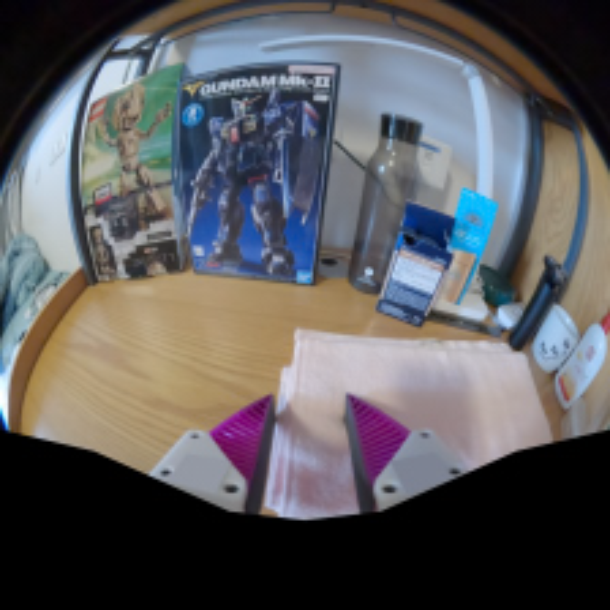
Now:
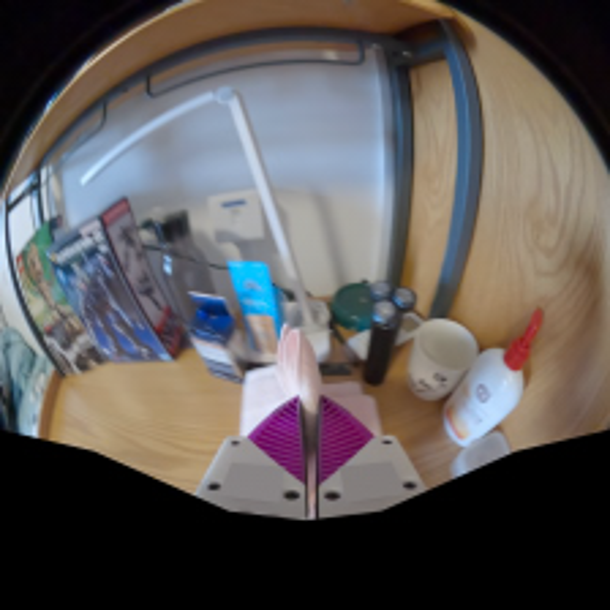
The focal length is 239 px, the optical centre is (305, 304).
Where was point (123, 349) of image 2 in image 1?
[237, 252]
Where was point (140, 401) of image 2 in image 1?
[256, 327]
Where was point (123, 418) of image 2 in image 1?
[218, 349]
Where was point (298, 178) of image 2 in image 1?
[468, 156]
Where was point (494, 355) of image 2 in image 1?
[597, 325]
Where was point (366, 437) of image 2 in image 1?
on the gripper
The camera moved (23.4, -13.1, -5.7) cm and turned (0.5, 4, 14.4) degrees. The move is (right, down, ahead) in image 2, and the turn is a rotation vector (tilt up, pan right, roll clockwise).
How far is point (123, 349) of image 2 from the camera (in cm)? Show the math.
Match in image 1: (237, 252)
Lens distortion: too large to triangulate
Depth by eye ≈ 36.4 cm
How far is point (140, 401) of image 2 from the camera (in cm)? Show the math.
Match in image 1: (256, 327)
Lens distortion: too large to triangulate
Depth by eye ≈ 32.6 cm
